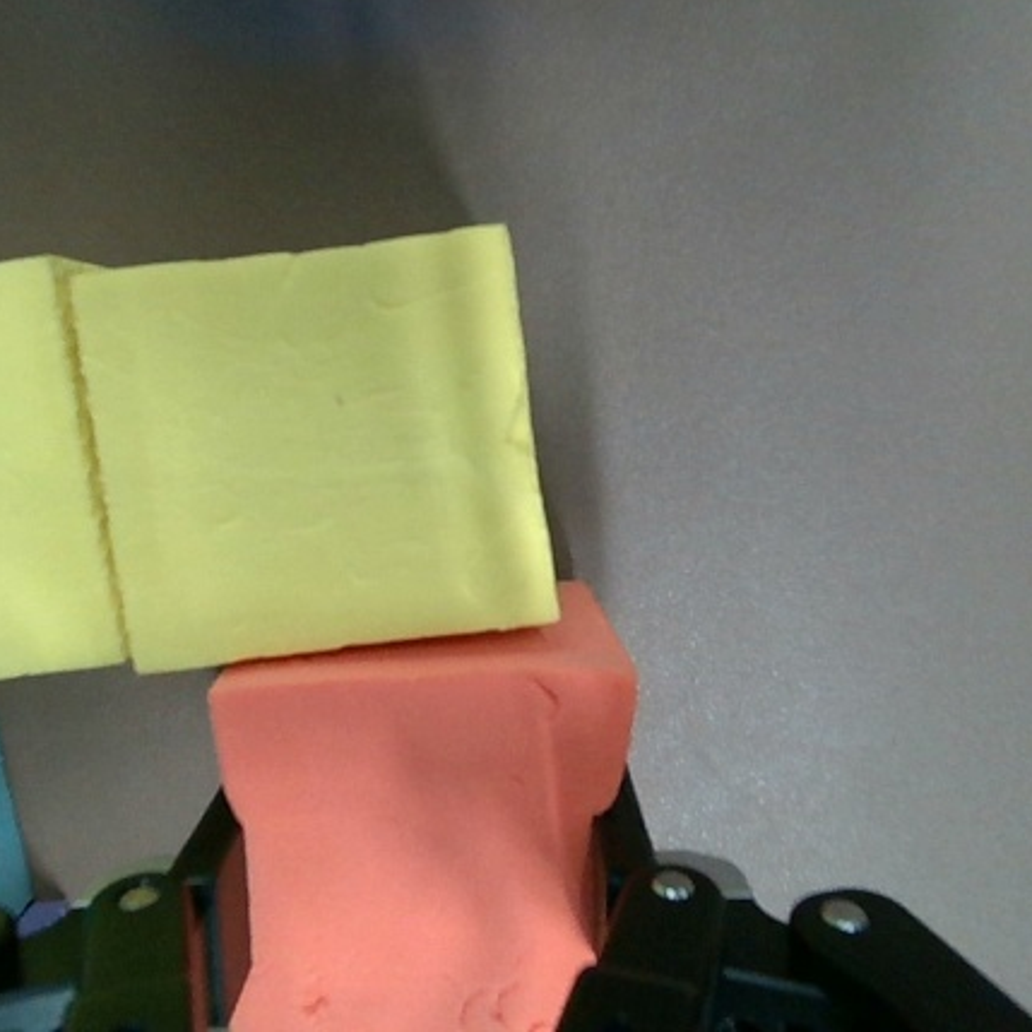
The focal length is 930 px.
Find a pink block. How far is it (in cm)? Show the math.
Location: (419, 790)
Endpoints: (246, 831), (608, 804)
Size in pixels = √((608 − 246)² + (831 − 804)²) = 363 px
Physical size ≈ 5.3 cm
Depth = focal length × physical size ÷ size in pixels = 930 × 5.3 ÷ 363 = 13.6 cm
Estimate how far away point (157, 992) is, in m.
0.090
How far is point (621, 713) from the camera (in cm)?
13.2
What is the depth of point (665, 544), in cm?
19.5
